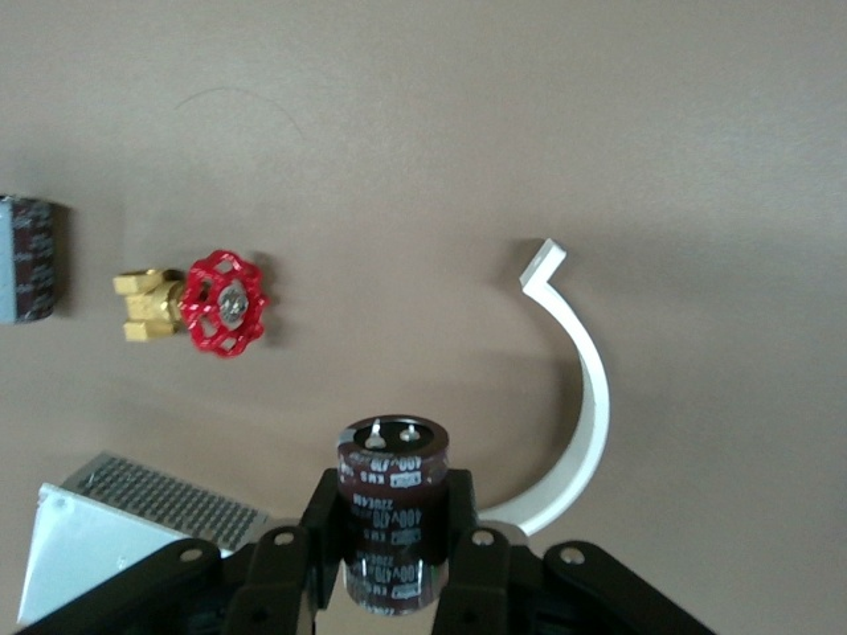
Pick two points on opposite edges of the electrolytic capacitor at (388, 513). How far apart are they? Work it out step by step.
True size ≈ 2.5 cm
Endpoints: (349, 513), (447, 515)
Size in pixels = √((447 - 349)² + (515 - 513)²) = 98 px
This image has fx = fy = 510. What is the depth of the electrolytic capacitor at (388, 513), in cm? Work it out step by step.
Depth = focal length · true size / size in pixels = 510 · 2.5 / 98 = 13.0 cm
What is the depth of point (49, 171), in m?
0.26
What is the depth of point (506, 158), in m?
0.25
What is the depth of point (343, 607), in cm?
32.4
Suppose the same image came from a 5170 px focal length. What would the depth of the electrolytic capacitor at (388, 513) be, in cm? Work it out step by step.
Depth = focal length · true size / size in pixels = 5170 · 2.5 / 98 = 131.9 cm
